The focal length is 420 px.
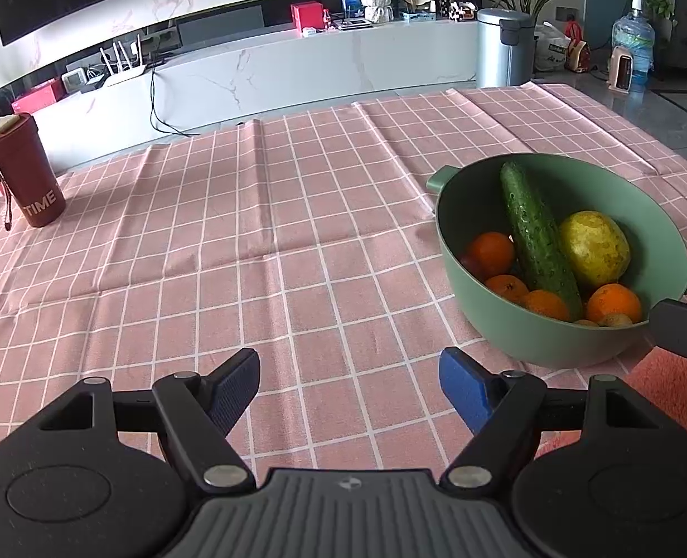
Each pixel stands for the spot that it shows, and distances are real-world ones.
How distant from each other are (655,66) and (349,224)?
2806 mm

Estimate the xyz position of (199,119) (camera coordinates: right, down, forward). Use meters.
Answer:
(-0.625, -0.683, 1.633)

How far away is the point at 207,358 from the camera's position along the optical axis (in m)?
0.306

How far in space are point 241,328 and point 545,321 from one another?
226 millimetres

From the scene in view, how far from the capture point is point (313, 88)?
1.672m

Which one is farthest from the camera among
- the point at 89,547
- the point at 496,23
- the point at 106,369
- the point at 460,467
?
the point at 496,23

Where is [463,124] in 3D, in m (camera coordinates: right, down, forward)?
(0.173, -0.221, 0.552)

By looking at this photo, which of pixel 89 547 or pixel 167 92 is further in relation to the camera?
pixel 167 92

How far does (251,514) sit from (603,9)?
2.943m

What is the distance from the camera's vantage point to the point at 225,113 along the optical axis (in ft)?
5.397

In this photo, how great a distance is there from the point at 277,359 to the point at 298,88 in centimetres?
161.9

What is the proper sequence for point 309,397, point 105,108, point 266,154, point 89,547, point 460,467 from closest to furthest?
point 89,547 < point 460,467 < point 309,397 < point 266,154 < point 105,108

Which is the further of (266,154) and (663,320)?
(266,154)

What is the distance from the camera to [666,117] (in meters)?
1.488

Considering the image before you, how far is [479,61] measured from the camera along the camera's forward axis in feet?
5.048

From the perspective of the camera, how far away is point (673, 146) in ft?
4.150

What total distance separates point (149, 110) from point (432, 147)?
150.4cm

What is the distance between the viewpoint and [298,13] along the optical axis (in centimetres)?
157.2

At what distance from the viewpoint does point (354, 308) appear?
32.9 cm

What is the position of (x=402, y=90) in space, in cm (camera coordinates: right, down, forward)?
(27.0, -85.8, 174.5)

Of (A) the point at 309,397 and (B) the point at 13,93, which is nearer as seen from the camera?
(A) the point at 309,397

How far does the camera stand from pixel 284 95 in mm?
1659

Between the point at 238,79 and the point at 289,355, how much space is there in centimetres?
159.2
